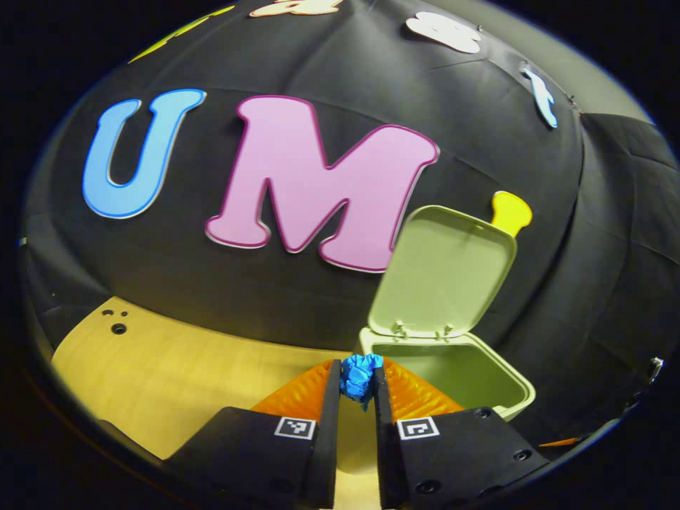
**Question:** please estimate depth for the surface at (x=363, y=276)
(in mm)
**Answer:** About 444 mm.

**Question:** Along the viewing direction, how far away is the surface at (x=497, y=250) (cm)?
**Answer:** About 25.4 cm.

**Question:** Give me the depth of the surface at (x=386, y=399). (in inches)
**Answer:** About 3.3 in.

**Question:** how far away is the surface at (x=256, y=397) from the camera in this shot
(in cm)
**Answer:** About 36.8 cm.

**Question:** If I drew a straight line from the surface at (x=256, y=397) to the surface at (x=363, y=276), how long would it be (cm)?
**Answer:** About 37.9 cm.

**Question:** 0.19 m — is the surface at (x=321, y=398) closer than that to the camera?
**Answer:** Yes.

